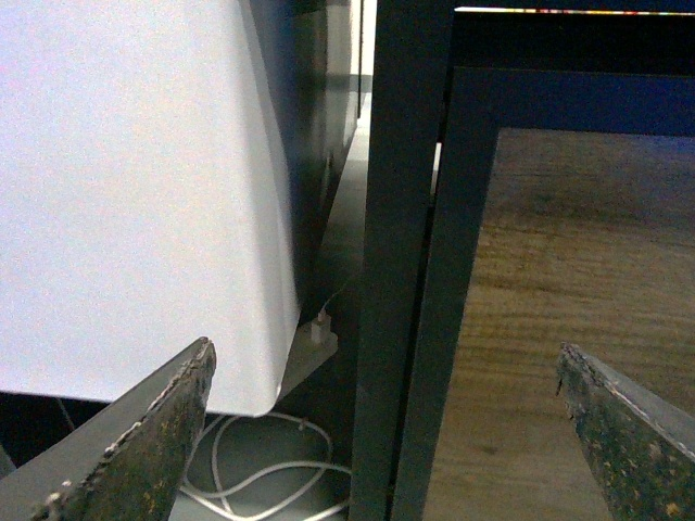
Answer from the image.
1. Determine whether the big white panel located at (x=131, y=183) is located at a distance greater than 16 inches from the camera. If it isn't there, say 'none'.
No.
